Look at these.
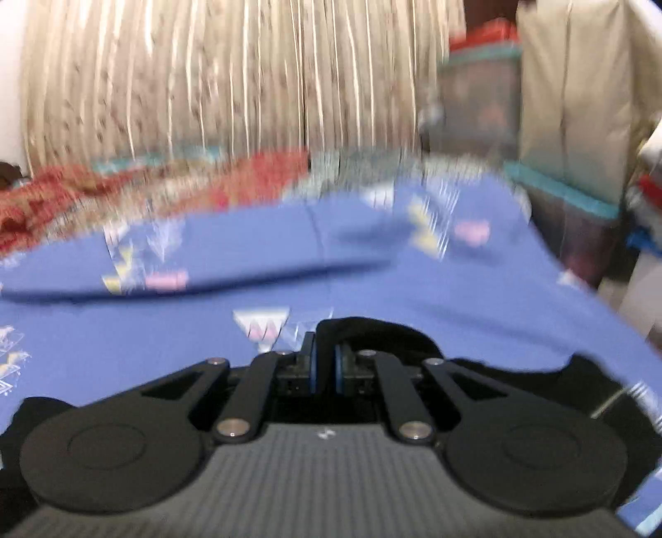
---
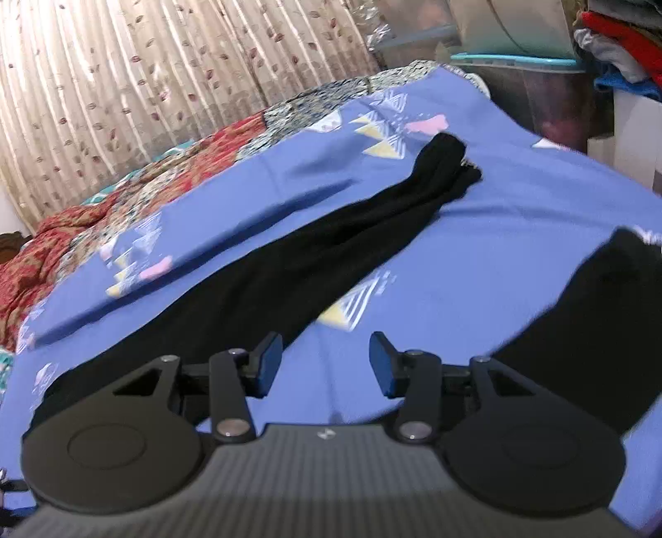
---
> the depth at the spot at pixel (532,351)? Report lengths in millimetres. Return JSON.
{"answer_mm": 179}
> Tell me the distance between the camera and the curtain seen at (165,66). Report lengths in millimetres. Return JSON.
{"answer_mm": 941}
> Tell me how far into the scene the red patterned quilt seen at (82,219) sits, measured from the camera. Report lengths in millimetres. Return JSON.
{"answer_mm": 963}
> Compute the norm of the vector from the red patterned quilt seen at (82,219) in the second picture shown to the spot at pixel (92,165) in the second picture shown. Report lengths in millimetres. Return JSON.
{"answer_mm": 298}
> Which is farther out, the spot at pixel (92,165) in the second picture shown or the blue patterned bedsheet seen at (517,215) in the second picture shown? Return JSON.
{"answer": "spot at pixel (92,165) in the second picture shown"}
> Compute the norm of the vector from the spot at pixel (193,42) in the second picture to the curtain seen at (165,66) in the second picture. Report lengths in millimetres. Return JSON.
{"answer_mm": 150}
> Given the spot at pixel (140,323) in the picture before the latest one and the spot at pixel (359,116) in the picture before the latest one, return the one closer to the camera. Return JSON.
{"answer": "spot at pixel (140,323) in the picture before the latest one"}
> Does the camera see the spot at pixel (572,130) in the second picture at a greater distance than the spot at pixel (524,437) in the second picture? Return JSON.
{"answer": true}
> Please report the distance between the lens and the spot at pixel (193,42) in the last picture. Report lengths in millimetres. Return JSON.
{"answer_mm": 916}
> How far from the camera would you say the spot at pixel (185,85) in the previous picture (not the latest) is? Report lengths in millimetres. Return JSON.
{"answer_mm": 1008}
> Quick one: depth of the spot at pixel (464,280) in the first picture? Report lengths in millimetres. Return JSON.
{"answer_mm": 467}
